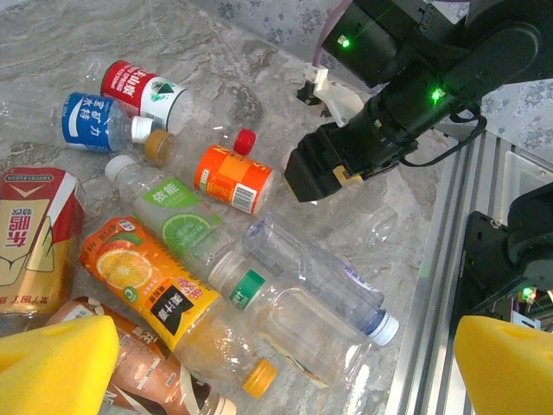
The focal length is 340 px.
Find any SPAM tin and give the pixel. no SPAM tin visible
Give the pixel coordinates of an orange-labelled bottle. [231, 177]
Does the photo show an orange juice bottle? yes
